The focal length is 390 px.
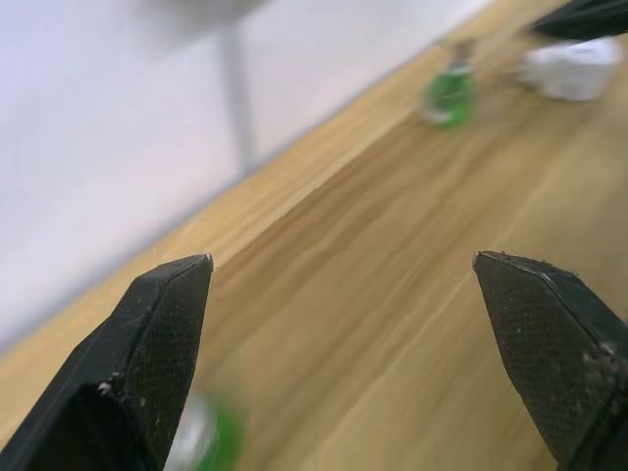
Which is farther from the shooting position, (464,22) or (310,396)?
(464,22)

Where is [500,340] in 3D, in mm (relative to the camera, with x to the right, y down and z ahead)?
(44, 25, 89)

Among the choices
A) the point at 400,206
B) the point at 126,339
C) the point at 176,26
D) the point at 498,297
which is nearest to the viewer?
the point at 126,339

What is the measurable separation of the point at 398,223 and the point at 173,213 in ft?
0.583

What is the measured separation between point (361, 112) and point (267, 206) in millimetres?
148

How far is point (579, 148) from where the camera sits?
34.4 cm

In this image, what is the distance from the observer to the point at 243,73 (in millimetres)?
283

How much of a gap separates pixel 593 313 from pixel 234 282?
9.60 inches

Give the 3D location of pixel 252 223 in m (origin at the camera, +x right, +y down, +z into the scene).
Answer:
(-0.049, -0.008, 0.315)

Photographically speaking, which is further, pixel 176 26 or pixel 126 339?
pixel 176 26

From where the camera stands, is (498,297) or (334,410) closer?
(498,297)

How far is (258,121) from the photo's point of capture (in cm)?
32.2

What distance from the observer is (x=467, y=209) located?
310mm

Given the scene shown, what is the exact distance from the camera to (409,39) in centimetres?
42.9

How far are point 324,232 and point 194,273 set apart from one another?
219 mm

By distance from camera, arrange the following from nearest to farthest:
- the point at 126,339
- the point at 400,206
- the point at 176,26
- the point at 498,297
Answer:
the point at 126,339 < the point at 498,297 < the point at 176,26 < the point at 400,206

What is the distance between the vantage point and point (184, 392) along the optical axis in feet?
0.261

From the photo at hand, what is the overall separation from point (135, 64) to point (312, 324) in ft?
0.632

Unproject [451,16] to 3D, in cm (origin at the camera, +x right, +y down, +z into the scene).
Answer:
(16.9, -26.6, 46.8)

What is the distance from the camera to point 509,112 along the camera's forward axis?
1.238 feet

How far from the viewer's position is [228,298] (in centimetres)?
27.6

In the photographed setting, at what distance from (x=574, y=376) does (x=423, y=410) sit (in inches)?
7.15

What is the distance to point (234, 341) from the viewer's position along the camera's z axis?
258 mm
